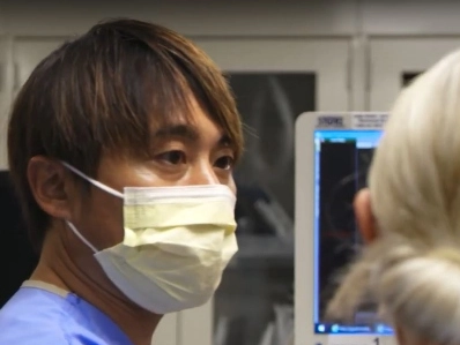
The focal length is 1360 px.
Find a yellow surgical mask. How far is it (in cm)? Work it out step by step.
Pixel: (169, 244)
Endpoints: (104, 269), (234, 218)
Span in the image = sqrt((234 - 104)^2 + (269 - 218)^2) = 140 px
Actual span: about 13.0 cm
Depth = focal length * actual span / span in the image = 1360 * 13.0 / 140 = 126.3 cm
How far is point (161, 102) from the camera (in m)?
1.237
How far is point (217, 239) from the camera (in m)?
1.299
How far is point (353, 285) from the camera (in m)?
0.912
